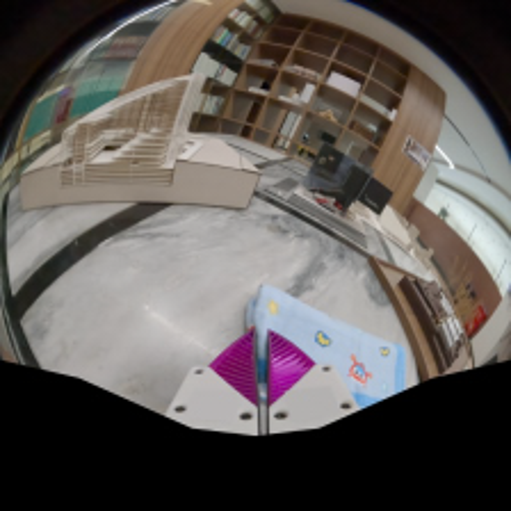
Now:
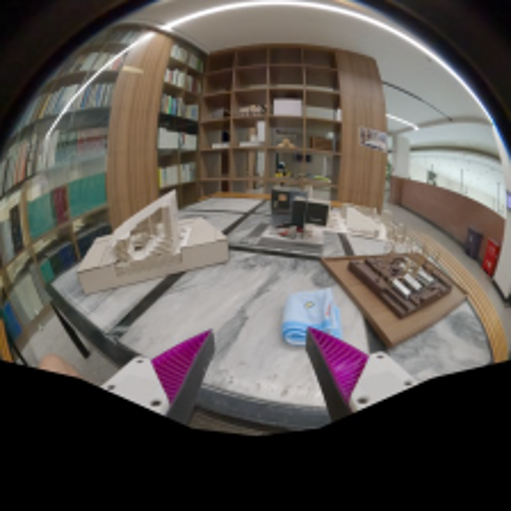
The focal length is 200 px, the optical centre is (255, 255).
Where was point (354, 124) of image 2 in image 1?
[404, 130]
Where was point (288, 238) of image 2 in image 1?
[327, 209]
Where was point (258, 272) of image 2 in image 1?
[294, 246]
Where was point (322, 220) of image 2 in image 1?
[379, 207]
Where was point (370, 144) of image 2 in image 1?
[412, 156]
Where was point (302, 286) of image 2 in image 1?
[356, 293]
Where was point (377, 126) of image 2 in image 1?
[425, 144]
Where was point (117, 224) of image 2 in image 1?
hidden
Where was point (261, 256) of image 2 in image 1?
[294, 220]
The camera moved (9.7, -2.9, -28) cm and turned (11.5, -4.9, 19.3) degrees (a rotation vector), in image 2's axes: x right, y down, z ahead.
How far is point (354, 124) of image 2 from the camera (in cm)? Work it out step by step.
In image 1: (404, 130)
Lens distortion: too large to triangulate
Estimated depth: about 206.4 cm
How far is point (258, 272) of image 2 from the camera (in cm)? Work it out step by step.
In image 1: (294, 246)
Lens distortion: small
Without the rotation = (294, 246) rotated by (-11.5, 4.9, -19.3) degrees = (314, 270)
Shift in x = 314 - 258 = 56 px
Pixels from centre = 314 - 255 = 59 px
Depth = (focal length * move right - pixels from centre * move ahead) / shift = (200 * 9.7 - 59 * (-28)) / 56 = (1940 - (-1652)) / 56 = 3592 / 56 = 64.1 cm
